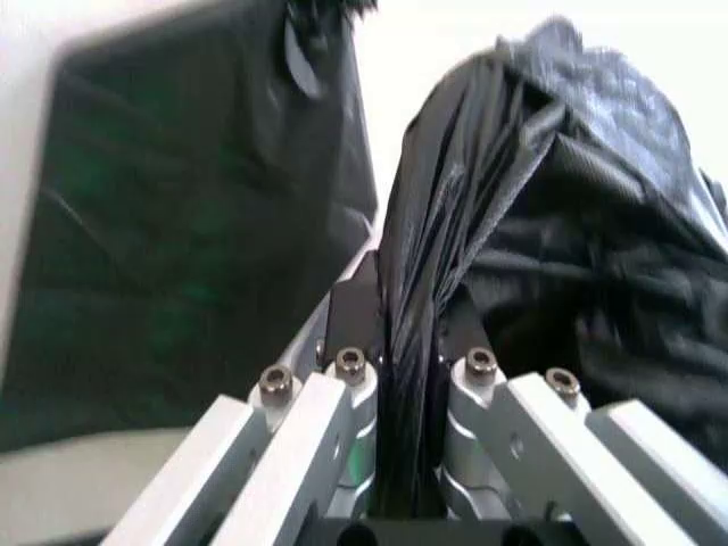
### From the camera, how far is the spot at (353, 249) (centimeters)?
Depth: 42.7 centimeters.

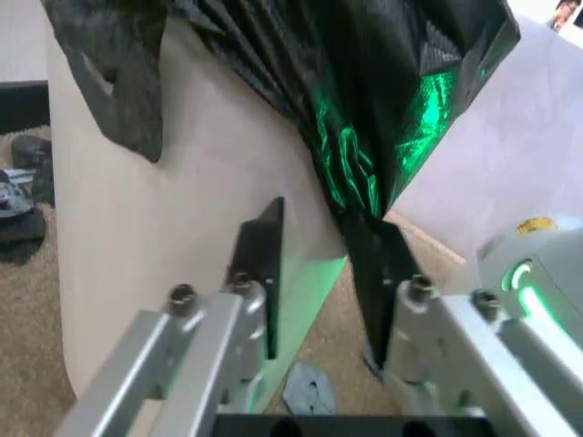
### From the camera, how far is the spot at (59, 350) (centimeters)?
Depth: 26.1 centimeters.

